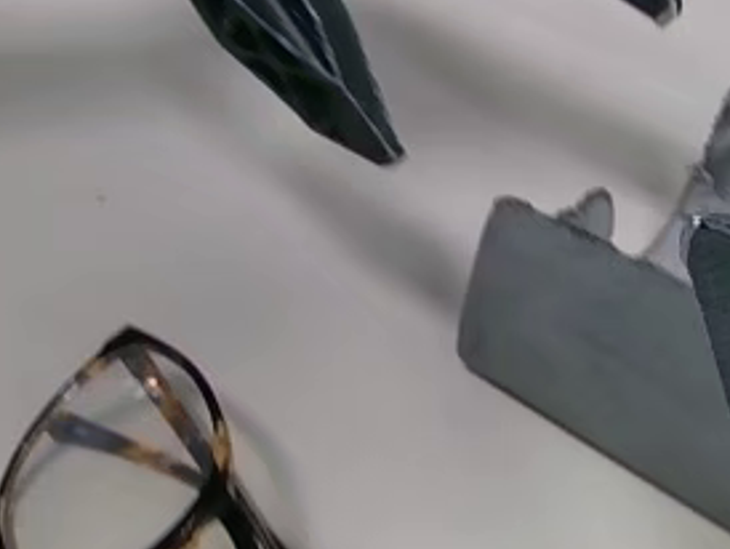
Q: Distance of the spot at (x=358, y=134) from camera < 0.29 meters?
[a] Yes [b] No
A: a
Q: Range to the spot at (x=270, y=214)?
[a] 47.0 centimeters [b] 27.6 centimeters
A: b
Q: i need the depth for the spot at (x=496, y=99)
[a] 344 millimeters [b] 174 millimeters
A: a
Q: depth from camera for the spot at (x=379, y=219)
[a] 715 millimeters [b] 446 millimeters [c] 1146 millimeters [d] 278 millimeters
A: d
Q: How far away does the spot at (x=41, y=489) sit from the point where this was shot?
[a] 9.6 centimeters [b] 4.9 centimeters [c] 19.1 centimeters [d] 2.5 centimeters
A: c
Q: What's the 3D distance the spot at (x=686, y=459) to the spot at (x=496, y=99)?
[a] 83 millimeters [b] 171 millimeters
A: b
